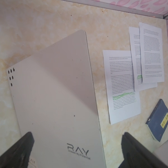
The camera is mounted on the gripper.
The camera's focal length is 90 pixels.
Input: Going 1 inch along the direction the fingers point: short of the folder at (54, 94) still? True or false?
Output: True
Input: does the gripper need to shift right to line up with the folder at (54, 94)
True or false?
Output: False
